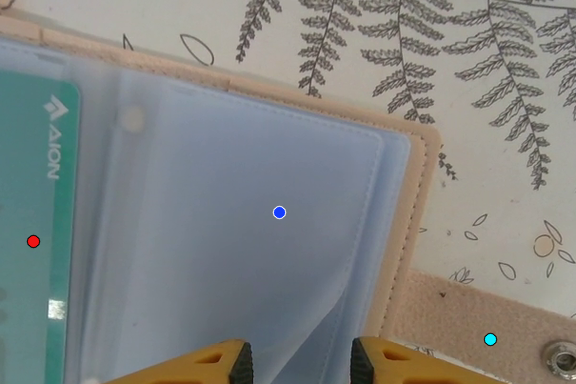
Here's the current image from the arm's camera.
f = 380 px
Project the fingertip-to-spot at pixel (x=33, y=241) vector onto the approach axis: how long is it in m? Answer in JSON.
{"result_m": 0.010}

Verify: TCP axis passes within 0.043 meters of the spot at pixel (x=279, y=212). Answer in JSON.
{"result": true}

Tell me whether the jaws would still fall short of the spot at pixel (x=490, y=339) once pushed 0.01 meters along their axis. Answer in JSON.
{"result": true}

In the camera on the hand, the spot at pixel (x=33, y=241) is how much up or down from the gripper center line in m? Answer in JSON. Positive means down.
{"down_m": -0.028}

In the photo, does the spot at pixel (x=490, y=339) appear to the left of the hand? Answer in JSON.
{"result": false}

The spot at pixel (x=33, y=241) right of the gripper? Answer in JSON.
{"result": false}

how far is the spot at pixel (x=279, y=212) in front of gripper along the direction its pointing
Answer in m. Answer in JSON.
{"result_m": 0.022}

